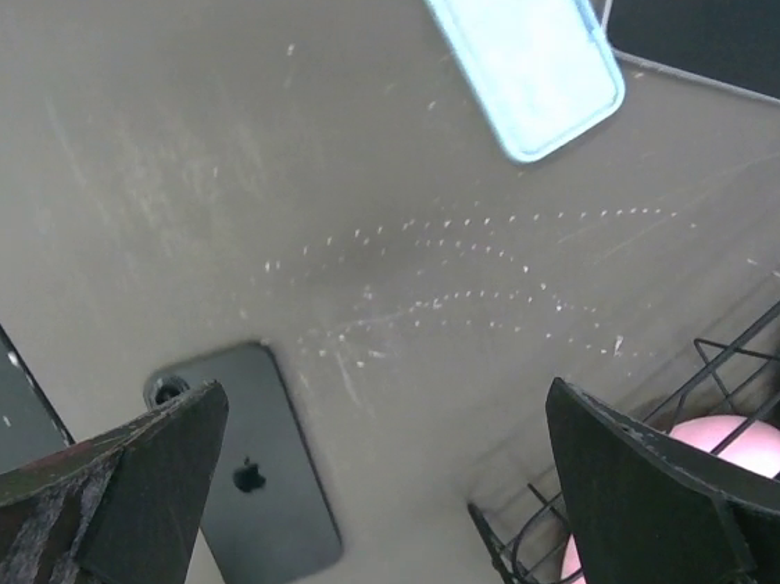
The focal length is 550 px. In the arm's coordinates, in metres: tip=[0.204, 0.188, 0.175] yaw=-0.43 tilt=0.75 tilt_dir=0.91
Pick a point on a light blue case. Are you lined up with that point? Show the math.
Light blue case: at (530, 47)
Where the gripper would land if it went straight down: (328, 317)
Error right in the image: about 0.110 m
Error up in the image: about 0.148 m
Image right, in the arm's axes = (cos(yaw), sin(yaw)) = (cos(-0.43), sin(-0.43)) = (0.909, -0.417)
Image up, in the arm's axes = (-sin(yaw), cos(yaw)) = (0.417, 0.909)
Move = error right * image right + error up * image up = 0.110 * (0.909, -0.417) + 0.148 * (0.417, 0.909) = (0.162, 0.089) m
Target = tip + move = (0.204, 0.188) + (0.162, 0.089) = (0.366, 0.277) m
Distance to move = sqrt(0.162^2 + 0.089^2) = 0.185 m
Lined up (within 0.02 m)? 0.185 >= 0.02, so no
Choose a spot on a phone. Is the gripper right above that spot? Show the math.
Phone: at (747, 39)
Where the gripper would land if it went straight down: (328, 317)
Error right in the image: about 0.243 m
Error up in the image: about 0.163 m
Image right, in the arm's axes = (cos(yaw), sin(yaw)) = (cos(-0.43), sin(-0.43)) = (0.909, -0.417)
Image up, in the arm's axes = (-sin(yaw), cos(yaw)) = (0.417, 0.909)
Move = error right * image right + error up * image up = 0.243 * (0.909, -0.417) + 0.163 * (0.417, 0.909) = (0.289, 0.047) m
Target = tip + move = (0.204, 0.188) + (0.289, 0.047) = (0.493, 0.235) m
Distance to move = sqrt(0.289^2 + 0.047^2) = 0.293 m
Lined up (within 0.02 m)? 0.293 >= 0.02, so no
